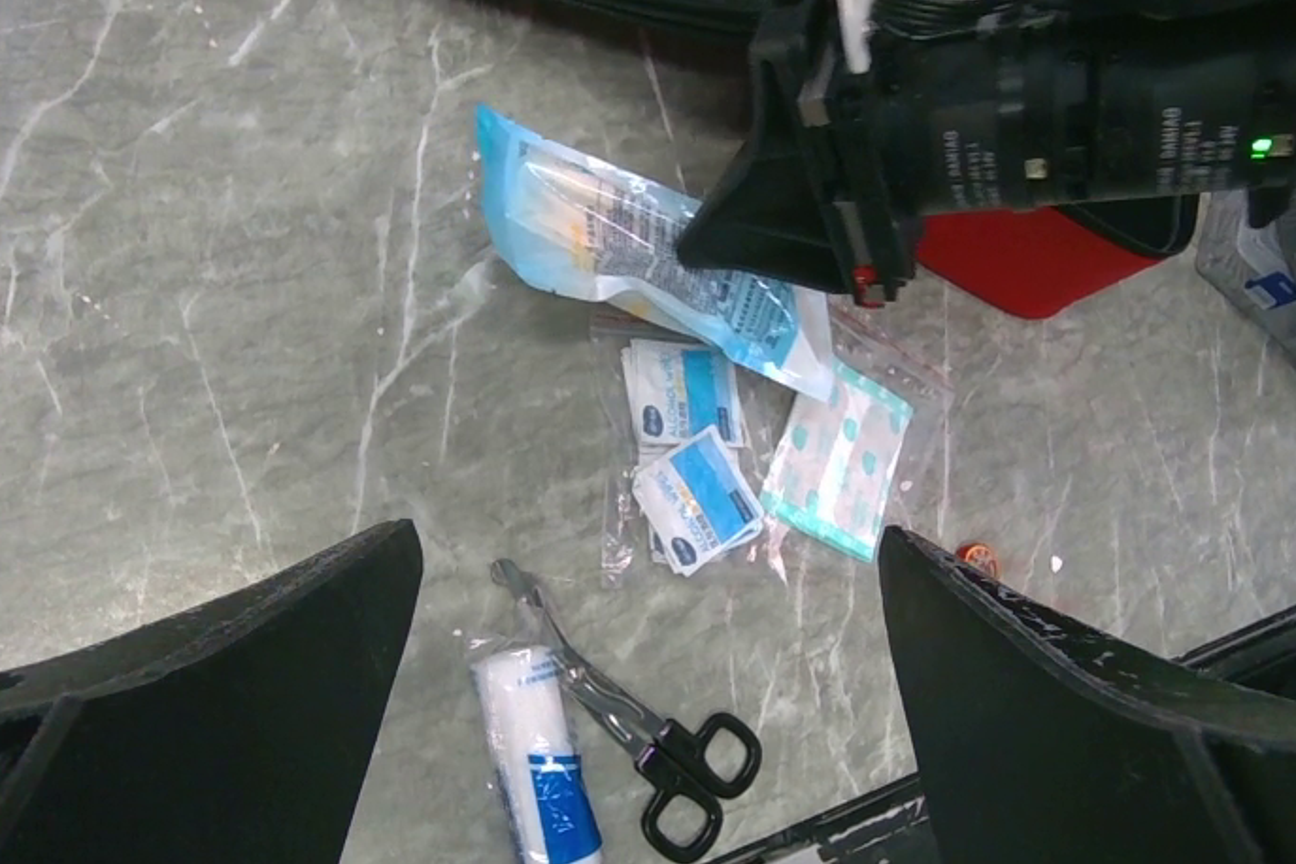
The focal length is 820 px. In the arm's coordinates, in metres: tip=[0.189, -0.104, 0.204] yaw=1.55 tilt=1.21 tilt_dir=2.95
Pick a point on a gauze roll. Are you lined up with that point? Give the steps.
Gauze roll: pixel (532, 757)
Going straight down, the gripper lands at: (462, 615)
Error right in the image ≈ 0.024 m
Error up in the image ≈ -0.052 m
Image right, in the arm's axes = (cos(yaw), sin(yaw)) = (cos(1.55), sin(1.55)) = (0.021, 1.000)
Image up, in the arm's axes = (-sin(yaw), cos(yaw)) = (-1.000, 0.021)
Move = error right · image right + error up · image up = 0.024 · (0.021, 1.000) + (-0.052) · (-1.000, 0.021) = (0.053, 0.023) m
Goal = tip + move = (0.189, -0.104) + (0.053, 0.023) = (0.242, -0.081) m
Length of the move = √(0.053² + 0.023²) = 0.058 m
Lined up (within 0.02 m)? 0.058 ≥ 0.02, so no
